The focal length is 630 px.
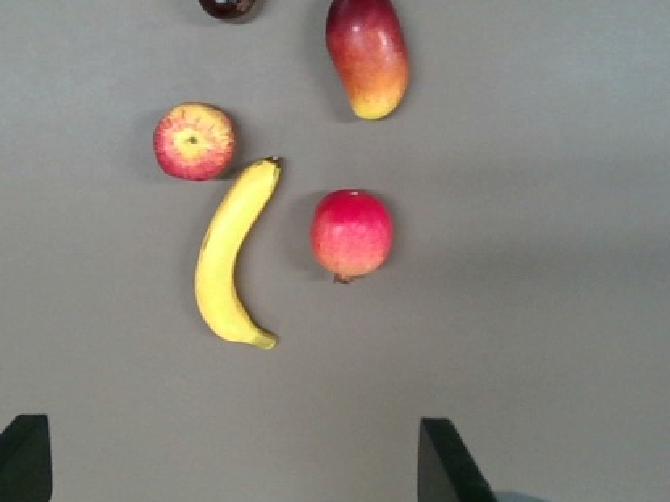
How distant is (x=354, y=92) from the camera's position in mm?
562

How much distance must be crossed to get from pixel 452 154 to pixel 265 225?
0.196 meters

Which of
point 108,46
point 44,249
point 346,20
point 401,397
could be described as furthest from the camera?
point 401,397

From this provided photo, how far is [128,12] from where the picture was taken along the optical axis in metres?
0.572

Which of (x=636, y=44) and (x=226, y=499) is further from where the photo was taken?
(x=226, y=499)

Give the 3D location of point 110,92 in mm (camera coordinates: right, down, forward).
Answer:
(-220, -155, 587)

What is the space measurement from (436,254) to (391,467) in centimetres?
23.5

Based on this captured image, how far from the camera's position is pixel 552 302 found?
2.152ft

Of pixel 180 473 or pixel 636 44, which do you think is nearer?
pixel 636 44

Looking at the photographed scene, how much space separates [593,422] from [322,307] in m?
0.307

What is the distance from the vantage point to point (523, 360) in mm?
667

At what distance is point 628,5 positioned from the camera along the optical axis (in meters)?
0.599

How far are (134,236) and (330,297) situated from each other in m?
0.208

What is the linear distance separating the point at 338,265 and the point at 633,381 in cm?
34.2

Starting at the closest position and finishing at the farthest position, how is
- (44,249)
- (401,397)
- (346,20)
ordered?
(346,20), (44,249), (401,397)

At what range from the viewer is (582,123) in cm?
61.9

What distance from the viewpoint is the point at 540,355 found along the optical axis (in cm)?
66.7

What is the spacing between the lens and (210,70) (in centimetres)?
58.8

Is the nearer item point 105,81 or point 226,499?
point 105,81

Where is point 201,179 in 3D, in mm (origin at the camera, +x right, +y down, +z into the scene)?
(-122, -65, 559)

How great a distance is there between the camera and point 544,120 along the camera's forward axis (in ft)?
2.024

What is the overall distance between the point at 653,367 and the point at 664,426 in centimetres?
6.7

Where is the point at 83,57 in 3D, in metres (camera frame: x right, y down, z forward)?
(-0.245, -0.189, 0.578)
